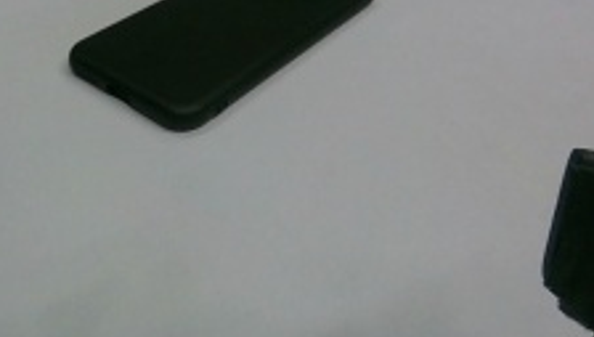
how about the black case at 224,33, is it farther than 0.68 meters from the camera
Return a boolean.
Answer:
false
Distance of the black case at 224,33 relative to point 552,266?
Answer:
roughly 0.205 meters
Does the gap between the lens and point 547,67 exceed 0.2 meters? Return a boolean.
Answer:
true
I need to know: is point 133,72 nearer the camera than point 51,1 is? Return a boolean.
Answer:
true
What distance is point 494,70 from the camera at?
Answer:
roughly 0.291 meters
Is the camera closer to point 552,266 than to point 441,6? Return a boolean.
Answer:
true
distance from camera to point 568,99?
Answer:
roughly 0.280 meters
